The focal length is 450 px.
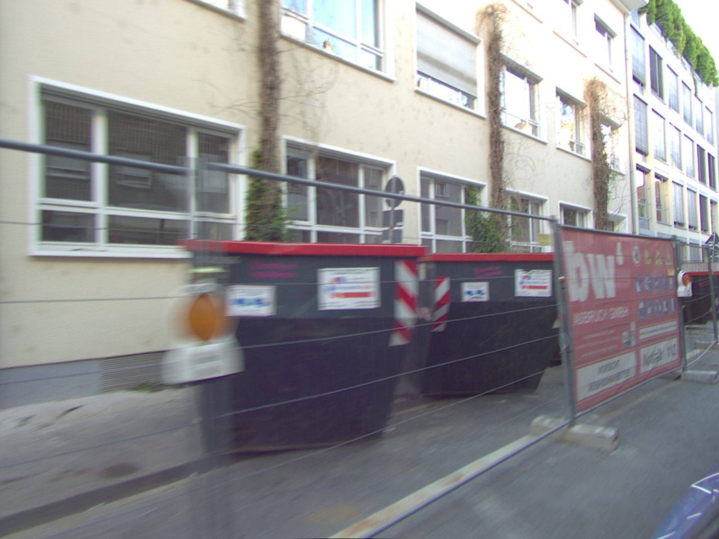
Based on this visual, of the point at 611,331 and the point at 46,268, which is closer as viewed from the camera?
the point at 611,331

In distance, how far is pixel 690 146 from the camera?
89.6 ft

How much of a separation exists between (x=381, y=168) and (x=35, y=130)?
6378 millimetres

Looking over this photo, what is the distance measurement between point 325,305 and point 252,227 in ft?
14.1

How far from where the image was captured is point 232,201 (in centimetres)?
740

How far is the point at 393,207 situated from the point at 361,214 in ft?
7.10

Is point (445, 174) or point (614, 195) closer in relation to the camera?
point (445, 174)

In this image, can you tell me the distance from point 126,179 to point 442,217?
8940mm

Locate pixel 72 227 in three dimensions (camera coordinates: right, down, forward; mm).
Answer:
(-8566, -1216, 13069)

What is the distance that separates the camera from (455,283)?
5147 millimetres

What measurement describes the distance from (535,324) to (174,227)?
26.0 feet

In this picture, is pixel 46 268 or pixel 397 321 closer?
pixel 46 268

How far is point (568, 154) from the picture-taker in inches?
620

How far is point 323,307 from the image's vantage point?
131 inches

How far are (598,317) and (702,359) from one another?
4.57m

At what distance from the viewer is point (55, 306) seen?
5.50m

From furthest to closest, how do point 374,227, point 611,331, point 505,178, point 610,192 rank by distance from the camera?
point 610,192 → point 505,178 → point 374,227 → point 611,331

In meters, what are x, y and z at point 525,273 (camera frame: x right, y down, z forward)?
(1.93, 0.05, 5.24)

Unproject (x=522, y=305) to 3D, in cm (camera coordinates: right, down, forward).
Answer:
(190, 41, 526)

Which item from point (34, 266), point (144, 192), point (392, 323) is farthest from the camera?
point (144, 192)

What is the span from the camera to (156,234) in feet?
35.6

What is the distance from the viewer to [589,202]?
1683 centimetres

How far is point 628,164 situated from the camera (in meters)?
19.8
